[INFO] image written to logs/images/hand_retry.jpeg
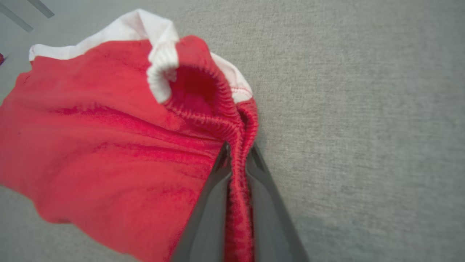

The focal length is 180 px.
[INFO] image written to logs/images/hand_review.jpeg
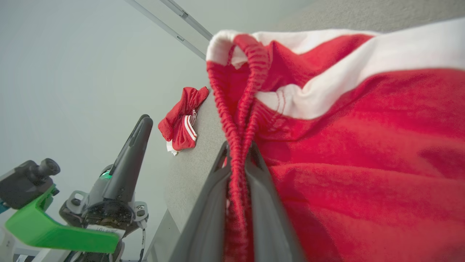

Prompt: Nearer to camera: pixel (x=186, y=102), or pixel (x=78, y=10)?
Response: pixel (x=186, y=102)

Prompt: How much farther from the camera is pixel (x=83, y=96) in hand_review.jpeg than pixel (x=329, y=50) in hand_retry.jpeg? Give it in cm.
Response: 63.9 centimetres

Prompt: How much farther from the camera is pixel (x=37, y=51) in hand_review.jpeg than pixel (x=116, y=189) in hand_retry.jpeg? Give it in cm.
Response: 54.9 centimetres

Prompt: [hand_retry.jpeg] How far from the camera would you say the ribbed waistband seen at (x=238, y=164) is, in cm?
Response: 7.9 centimetres

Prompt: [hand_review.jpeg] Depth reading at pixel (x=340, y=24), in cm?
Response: 23.6 centimetres

